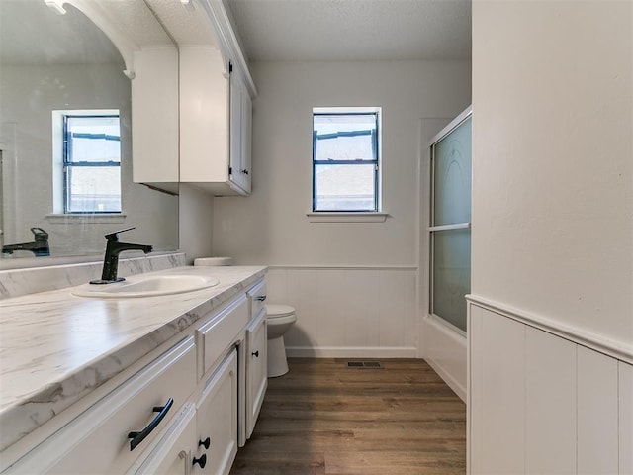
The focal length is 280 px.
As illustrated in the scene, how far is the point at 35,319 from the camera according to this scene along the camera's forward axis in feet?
1.85

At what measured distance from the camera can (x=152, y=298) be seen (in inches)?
29.5

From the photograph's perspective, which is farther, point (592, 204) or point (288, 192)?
point (288, 192)

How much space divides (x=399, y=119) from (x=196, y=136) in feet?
5.31

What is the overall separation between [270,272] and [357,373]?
1.03 m

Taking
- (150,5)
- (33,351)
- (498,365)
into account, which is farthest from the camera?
(150,5)

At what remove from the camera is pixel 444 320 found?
6.76ft

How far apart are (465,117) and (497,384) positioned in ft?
4.99

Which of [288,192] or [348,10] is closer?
[348,10]

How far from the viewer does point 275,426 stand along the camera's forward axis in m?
1.43

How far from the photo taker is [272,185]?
2352 mm

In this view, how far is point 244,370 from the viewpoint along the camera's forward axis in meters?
1.19

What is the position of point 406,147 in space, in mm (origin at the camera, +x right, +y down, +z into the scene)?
(764, -756, 2340)

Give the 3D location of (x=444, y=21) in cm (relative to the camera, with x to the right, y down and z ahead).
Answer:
(90, -151, 194)

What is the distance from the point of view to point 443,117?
2.33 m

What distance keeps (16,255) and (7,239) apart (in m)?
0.05

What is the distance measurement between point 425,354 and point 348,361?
0.63 metres

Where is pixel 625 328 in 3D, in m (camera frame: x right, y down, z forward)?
(0.59, 0.17, 0.53)

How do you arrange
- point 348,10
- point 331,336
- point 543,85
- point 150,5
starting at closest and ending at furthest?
point 543,85
point 150,5
point 348,10
point 331,336

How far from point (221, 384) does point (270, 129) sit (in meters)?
2.01

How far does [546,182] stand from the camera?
709 mm

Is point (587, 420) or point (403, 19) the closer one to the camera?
point (587, 420)

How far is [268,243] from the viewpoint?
235 cm
